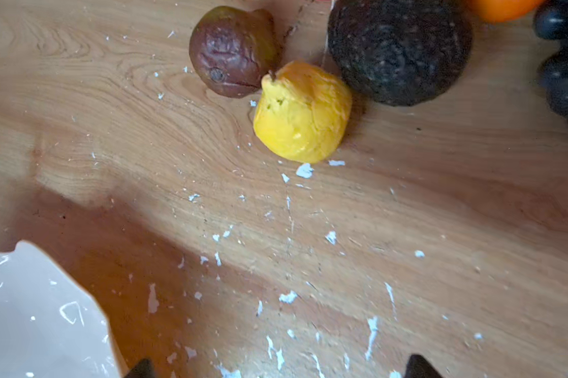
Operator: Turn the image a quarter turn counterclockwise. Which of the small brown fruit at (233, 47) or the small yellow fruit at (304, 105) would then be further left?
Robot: the small brown fruit
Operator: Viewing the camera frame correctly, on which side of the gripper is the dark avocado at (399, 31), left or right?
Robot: right
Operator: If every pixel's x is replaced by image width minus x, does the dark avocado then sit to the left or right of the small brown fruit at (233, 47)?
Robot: left
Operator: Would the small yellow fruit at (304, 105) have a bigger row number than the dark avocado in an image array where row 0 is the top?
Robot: yes
